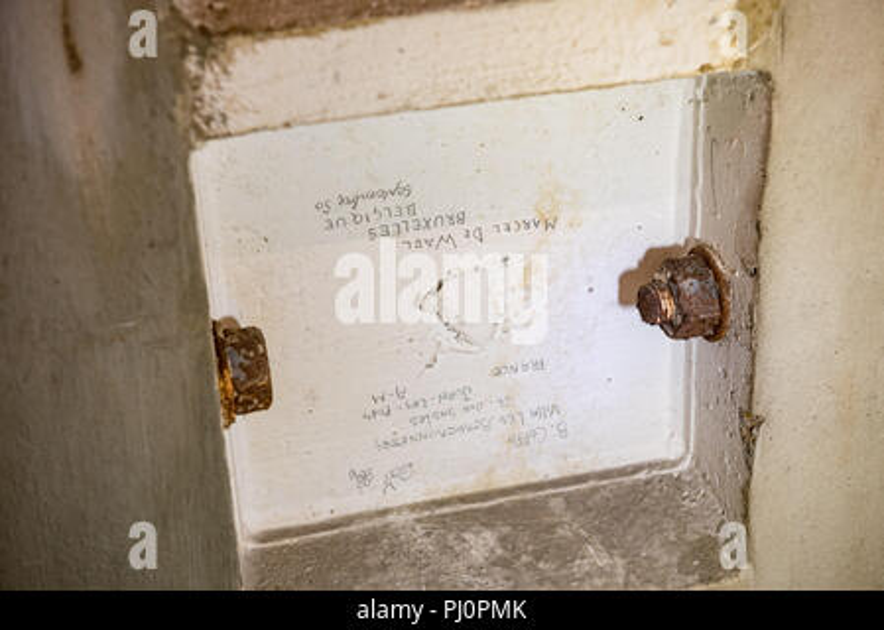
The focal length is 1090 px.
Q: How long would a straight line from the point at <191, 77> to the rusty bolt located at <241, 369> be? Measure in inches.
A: 4.9in
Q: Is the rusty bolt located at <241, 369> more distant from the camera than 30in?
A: no
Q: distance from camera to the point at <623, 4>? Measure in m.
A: 0.406m
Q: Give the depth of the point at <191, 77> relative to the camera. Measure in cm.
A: 38.6cm
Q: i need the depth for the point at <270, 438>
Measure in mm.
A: 531mm
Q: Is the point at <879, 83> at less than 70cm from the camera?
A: yes
